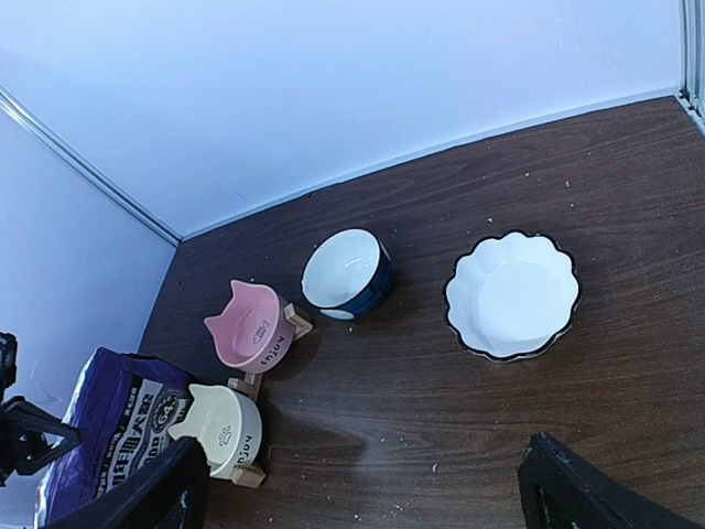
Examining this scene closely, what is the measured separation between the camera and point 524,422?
0.305 m

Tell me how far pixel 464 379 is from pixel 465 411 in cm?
3.4

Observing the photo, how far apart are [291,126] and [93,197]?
0.572m

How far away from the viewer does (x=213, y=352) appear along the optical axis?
597 mm

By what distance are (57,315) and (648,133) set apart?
112.9cm

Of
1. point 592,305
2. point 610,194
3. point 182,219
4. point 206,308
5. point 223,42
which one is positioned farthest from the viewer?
point 182,219

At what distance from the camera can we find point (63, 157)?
26.89 inches

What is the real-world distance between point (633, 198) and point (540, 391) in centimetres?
25.1

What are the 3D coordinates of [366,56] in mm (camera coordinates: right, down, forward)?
(12, -293, 480)

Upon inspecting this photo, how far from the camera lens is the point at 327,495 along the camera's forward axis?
14.19 inches

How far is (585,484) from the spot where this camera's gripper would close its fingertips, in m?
0.058

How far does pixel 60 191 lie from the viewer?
67.9 cm

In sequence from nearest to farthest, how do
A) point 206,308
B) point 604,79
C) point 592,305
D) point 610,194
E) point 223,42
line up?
1. point 592,305
2. point 610,194
3. point 604,79
4. point 223,42
5. point 206,308

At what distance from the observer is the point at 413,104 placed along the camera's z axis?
0.532 m

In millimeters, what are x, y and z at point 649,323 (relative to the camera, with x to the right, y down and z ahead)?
(282, 59, 282)

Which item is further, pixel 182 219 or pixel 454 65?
pixel 182 219

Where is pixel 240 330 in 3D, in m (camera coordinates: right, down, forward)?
(-0.177, 0.103, 0.542)

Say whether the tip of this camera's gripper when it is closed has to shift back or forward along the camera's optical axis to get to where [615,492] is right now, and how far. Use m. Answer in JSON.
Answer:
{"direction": "back", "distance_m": 0.039}

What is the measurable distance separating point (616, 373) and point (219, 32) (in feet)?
2.171

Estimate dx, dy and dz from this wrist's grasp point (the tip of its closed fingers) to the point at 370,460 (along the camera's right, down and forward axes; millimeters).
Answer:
(12, 158, 271)

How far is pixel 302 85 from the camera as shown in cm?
53.4

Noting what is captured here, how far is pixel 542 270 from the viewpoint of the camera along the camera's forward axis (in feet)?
1.173

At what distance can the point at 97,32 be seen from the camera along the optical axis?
45.2 cm

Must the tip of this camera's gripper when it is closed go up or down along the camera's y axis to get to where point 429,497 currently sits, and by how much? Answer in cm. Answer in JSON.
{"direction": "down", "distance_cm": 17.4}

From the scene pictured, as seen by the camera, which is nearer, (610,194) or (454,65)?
(610,194)

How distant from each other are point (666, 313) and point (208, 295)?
0.730 metres

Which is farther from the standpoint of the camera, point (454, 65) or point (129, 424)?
point (454, 65)
